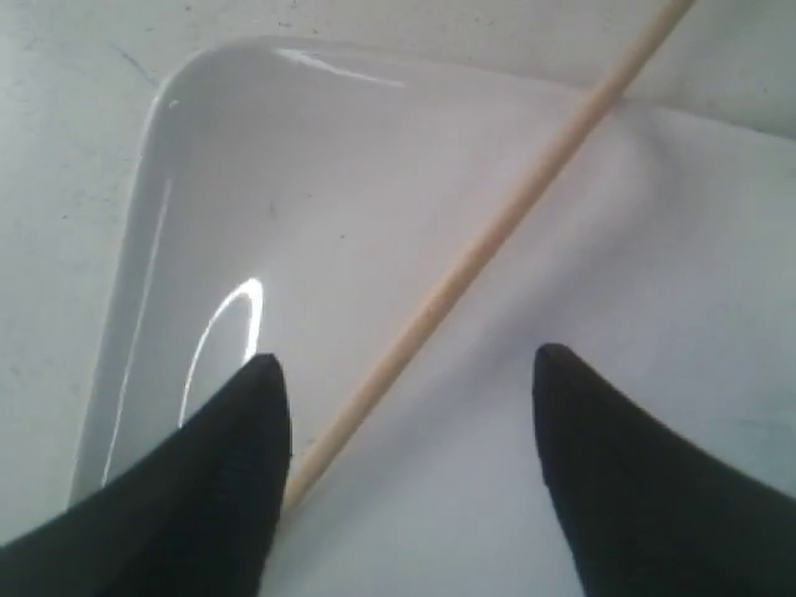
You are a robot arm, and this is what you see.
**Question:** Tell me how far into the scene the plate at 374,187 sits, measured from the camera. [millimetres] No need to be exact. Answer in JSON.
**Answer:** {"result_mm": 200}

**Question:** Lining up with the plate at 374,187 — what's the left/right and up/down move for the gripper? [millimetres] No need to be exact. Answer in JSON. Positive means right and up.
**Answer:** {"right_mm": -8, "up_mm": 30}

